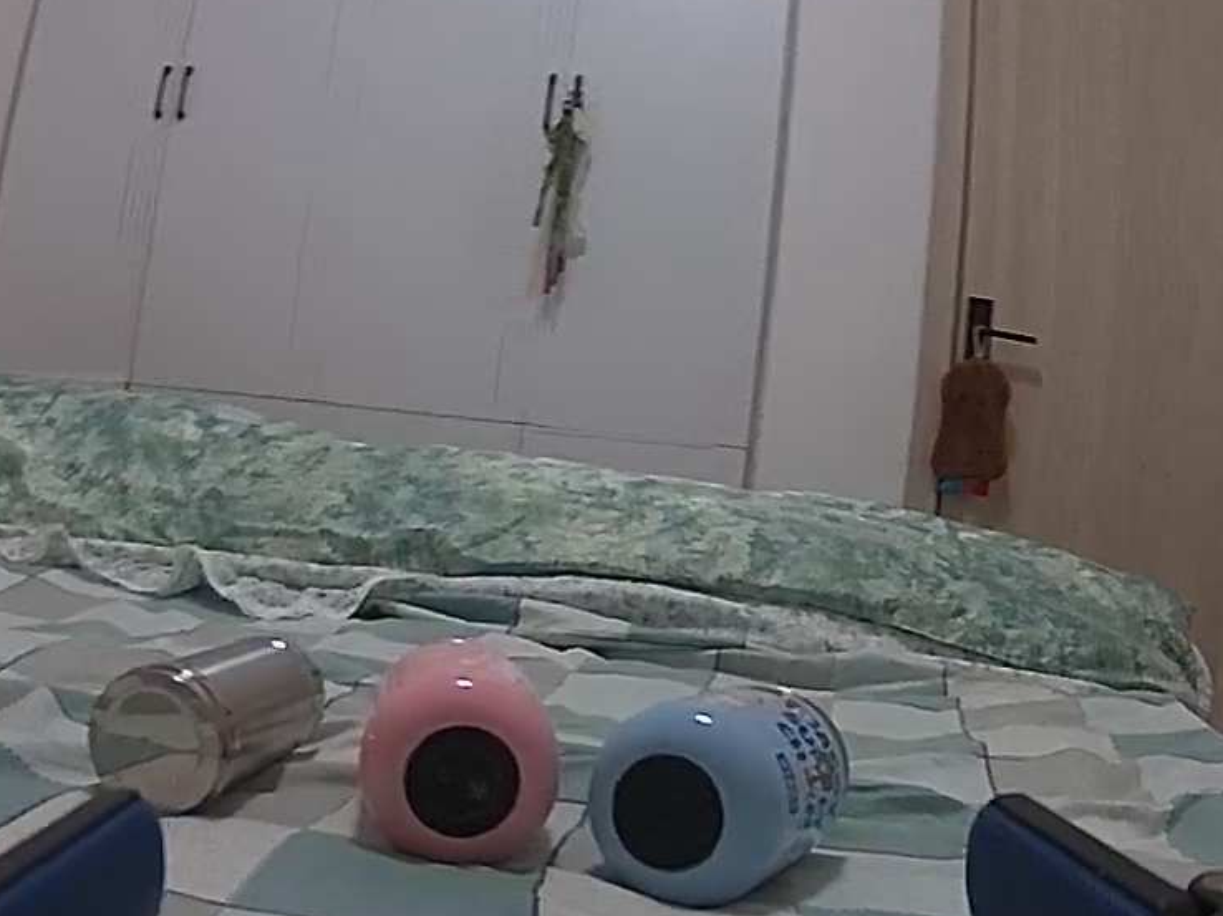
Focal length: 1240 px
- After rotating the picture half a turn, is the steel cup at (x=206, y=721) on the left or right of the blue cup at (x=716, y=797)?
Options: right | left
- right
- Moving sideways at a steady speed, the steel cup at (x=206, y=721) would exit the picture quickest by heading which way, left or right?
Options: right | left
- left
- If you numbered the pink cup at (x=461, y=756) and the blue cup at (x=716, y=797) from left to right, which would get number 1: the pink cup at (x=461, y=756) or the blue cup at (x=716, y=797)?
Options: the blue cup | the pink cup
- the pink cup
